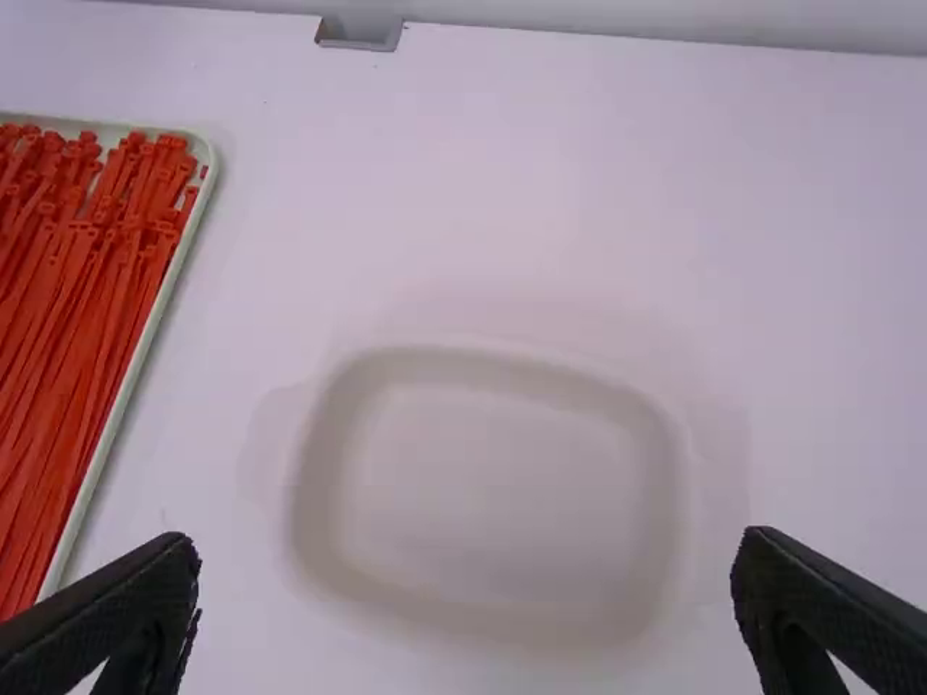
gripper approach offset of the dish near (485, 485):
168 mm
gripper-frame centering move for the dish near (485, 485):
right: 9 mm, then down: 119 mm
